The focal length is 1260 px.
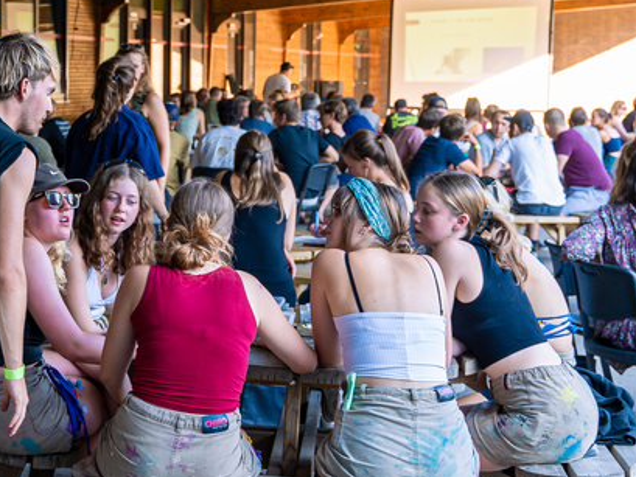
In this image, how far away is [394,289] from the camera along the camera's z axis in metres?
3.39

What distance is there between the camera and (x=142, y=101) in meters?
6.67

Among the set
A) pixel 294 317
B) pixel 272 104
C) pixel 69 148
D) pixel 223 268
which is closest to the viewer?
pixel 223 268

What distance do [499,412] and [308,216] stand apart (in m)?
6.02

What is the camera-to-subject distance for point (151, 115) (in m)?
6.37

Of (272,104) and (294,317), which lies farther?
(272,104)

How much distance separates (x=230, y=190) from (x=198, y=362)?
2.43m

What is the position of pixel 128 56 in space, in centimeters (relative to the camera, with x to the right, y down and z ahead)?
(-84, -81, 551)

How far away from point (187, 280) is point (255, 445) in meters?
1.16

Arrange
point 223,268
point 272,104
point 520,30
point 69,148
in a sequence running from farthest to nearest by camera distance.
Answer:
point 520,30 > point 272,104 > point 69,148 > point 223,268

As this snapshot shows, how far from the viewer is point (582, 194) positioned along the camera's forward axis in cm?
983

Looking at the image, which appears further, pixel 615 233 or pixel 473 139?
pixel 473 139

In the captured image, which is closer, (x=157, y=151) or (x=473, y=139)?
(x=157, y=151)

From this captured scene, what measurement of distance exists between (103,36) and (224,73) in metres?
5.82

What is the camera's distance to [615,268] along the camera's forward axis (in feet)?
16.6

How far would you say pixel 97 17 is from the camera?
59.8 ft

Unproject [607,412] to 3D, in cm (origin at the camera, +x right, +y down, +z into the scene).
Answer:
(91, 55, 428)

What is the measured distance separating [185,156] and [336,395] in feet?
19.2

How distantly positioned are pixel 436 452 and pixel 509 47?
24.5 metres

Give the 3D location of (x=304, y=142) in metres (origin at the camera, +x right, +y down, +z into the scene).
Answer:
(-0.11, -0.71, 9.41)

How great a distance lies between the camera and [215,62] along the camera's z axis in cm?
2368

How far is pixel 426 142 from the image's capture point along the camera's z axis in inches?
355

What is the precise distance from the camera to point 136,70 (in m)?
5.49
